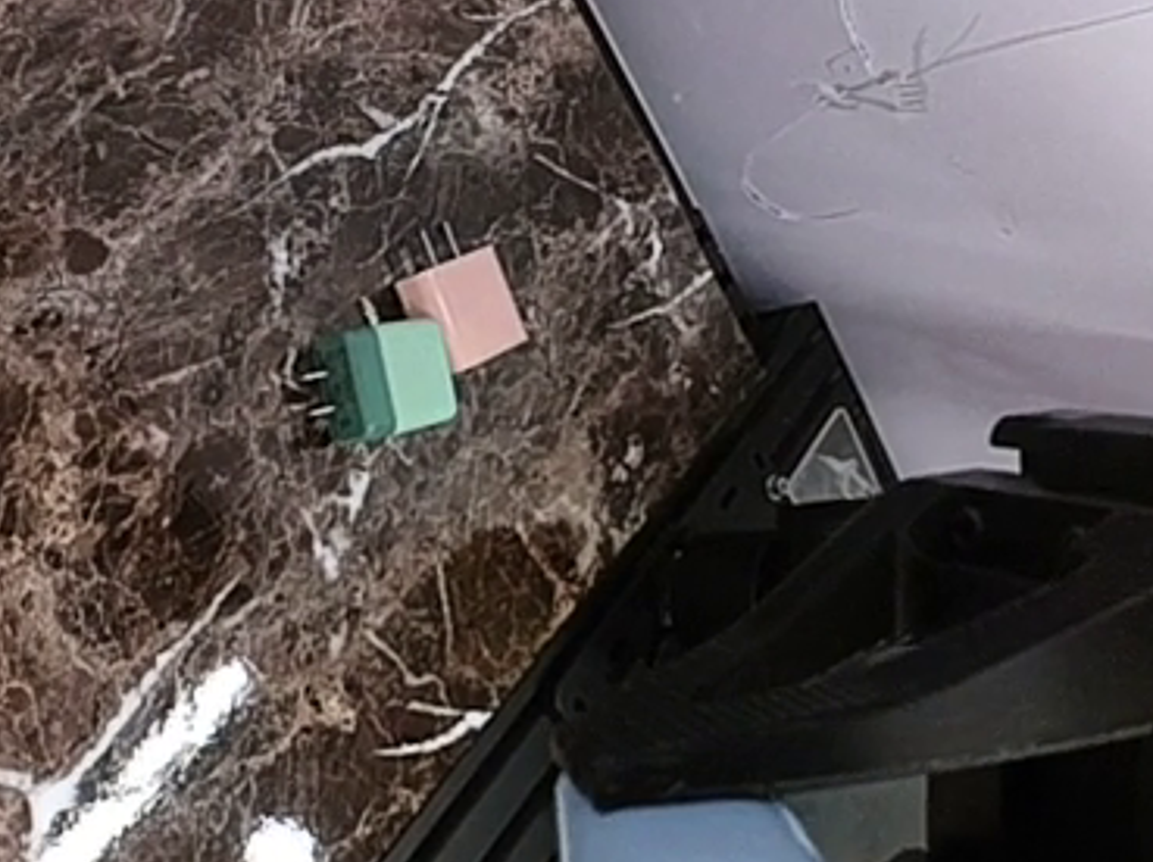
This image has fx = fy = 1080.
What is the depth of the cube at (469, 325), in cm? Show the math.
Real span ≈ 4.1 cm
Endpoints: (443, 263), (485, 360)
Span in pixels = sqrt((485 - 443)^2 + (360 - 263)^2) = 106 px
Distance from the camera = focal length * real span / span in pixels = 1080 * 4.1 / 106 = 41.8 cm
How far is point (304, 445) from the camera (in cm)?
37.7
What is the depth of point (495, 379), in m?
0.45
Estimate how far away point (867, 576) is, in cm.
14.8
